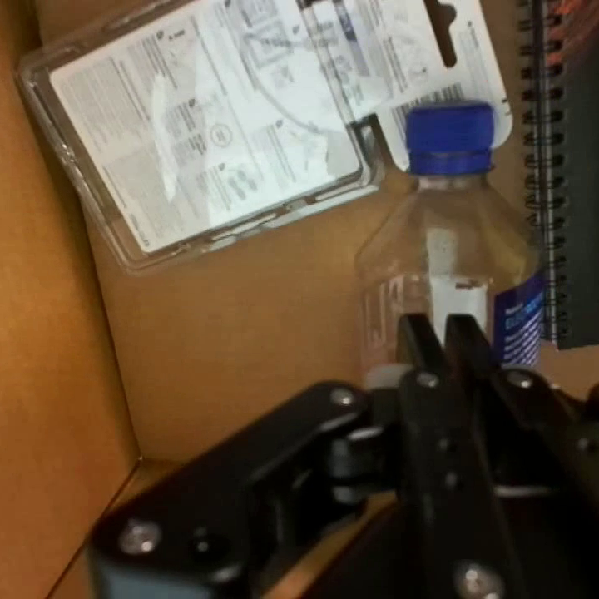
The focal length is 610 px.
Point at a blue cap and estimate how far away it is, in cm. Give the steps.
Position in the image: (448, 127)
Edge pixels: (406, 138), (492, 138)
Size in pixels = 492 - 406 = 86 px
True size ≈ 2.9 cm
Depth = focal length · true size / size in pixels = 610 · 2.9 / 86 = 20.6 cm
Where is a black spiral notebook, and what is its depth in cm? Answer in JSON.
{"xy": [573, 27], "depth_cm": 22.1}
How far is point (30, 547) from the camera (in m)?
0.247
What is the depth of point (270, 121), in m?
0.236
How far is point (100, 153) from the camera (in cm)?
24.9
